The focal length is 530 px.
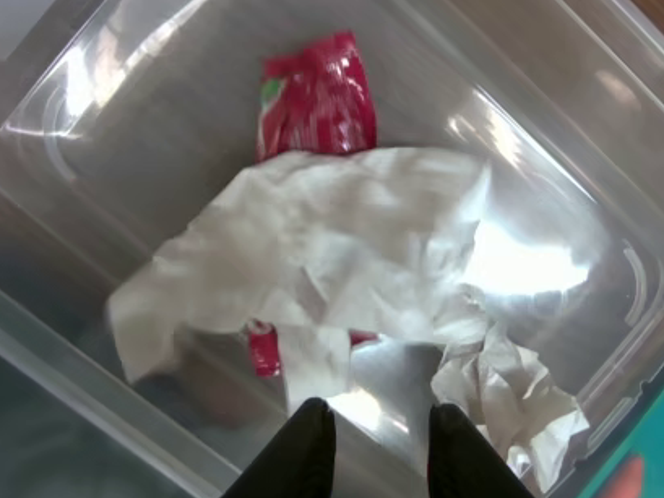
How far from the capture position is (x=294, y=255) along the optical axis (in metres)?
0.20

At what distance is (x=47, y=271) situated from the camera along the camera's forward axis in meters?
0.25

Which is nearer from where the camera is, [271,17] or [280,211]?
[280,211]

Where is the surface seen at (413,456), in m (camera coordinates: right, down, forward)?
(0.041, 0.104, 0.262)

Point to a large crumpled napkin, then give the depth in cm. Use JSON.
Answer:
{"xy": [333, 253], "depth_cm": 20.0}

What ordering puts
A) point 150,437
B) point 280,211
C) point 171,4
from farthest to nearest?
point 150,437 > point 171,4 > point 280,211

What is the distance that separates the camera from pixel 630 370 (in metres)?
0.26

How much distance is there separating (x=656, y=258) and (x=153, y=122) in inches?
9.90

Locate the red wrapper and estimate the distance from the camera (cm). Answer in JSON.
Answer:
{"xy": [317, 99], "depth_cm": 20.7}

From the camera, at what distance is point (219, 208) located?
8.12 inches

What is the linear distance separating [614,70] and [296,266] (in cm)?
18.2

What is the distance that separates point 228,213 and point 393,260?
6.5cm

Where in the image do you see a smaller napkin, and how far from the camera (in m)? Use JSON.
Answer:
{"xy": [513, 391], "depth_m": 0.211}

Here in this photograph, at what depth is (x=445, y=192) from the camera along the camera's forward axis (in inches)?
7.93

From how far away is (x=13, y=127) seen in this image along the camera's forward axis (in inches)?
9.59

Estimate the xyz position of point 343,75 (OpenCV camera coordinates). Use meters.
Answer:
(0.005, -0.068, 0.206)

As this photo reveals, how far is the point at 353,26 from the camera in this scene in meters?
0.24

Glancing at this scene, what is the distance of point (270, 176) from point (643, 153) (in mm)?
183

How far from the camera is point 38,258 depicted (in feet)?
0.82

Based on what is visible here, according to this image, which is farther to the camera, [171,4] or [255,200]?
[171,4]
